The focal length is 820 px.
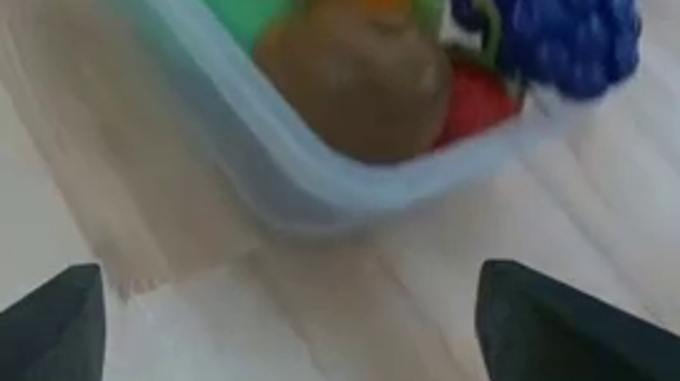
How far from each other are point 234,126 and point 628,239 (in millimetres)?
152

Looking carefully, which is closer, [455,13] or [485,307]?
[485,307]

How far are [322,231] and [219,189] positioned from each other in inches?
1.29

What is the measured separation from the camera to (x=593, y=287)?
0.279m

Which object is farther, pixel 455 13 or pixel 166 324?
pixel 455 13

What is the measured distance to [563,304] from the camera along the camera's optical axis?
95mm

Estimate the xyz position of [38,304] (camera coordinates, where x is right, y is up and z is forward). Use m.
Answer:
(-0.034, -0.013, 0.088)

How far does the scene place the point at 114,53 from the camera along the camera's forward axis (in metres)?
0.252

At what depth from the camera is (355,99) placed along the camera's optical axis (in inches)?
7.75

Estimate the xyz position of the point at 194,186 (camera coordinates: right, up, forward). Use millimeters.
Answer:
(-43, 1, 235)

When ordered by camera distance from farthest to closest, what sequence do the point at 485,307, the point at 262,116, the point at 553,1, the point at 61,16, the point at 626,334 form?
1. the point at 61,16
2. the point at 553,1
3. the point at 262,116
4. the point at 485,307
5. the point at 626,334

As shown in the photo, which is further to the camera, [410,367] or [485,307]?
[410,367]

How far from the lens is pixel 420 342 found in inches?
9.33

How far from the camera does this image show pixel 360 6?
20.3 centimetres

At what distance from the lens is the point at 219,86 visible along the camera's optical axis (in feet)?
0.664

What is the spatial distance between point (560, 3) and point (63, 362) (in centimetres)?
17.7

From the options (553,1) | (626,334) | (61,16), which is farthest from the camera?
(61,16)

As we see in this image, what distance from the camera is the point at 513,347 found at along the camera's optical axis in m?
0.100

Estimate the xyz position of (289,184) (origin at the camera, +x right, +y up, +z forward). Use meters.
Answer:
(-0.013, 0.002, 0.206)

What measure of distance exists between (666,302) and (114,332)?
184 mm

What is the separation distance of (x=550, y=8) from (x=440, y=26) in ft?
0.102

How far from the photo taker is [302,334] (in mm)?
222

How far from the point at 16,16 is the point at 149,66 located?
4.5cm
